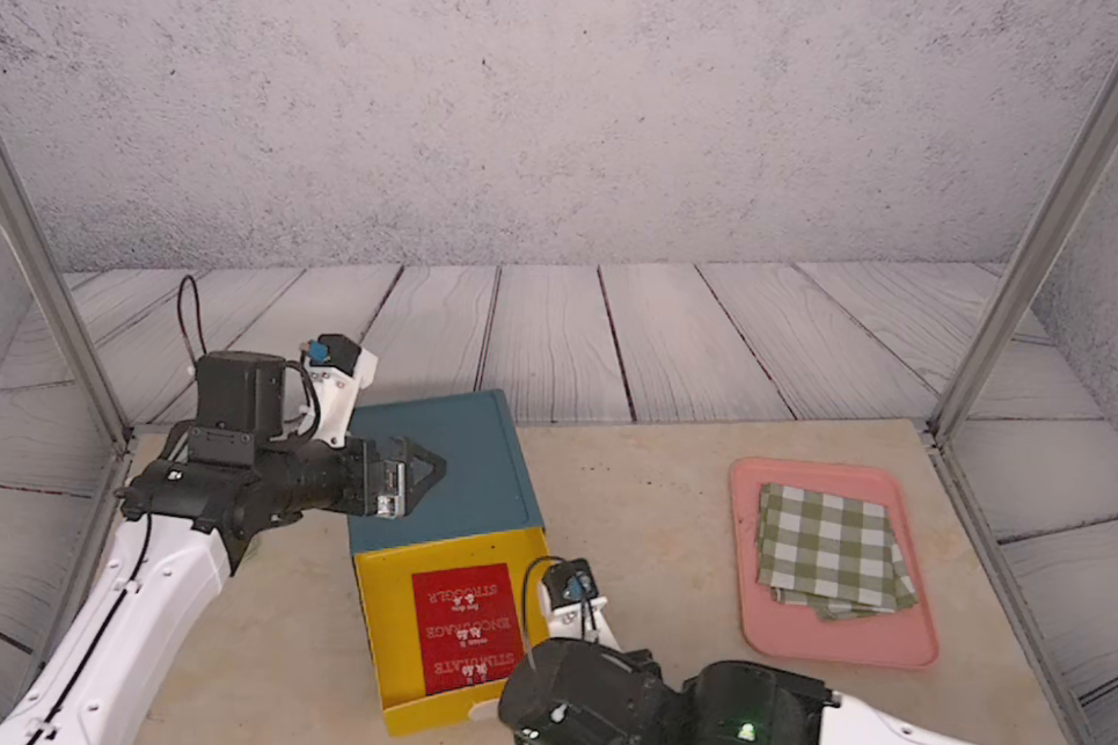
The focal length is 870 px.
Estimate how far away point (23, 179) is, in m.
0.986
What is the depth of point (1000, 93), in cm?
92.0
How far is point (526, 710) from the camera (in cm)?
49.0
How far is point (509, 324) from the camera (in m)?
1.149
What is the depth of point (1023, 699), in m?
0.964
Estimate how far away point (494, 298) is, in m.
1.121
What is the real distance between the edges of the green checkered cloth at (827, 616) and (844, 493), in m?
0.178
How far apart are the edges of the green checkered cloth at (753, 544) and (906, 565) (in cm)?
18.3
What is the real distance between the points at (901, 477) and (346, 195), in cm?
80.4
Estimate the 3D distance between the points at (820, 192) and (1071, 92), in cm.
25.6
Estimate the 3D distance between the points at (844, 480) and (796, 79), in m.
0.515
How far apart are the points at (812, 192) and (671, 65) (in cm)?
23.3
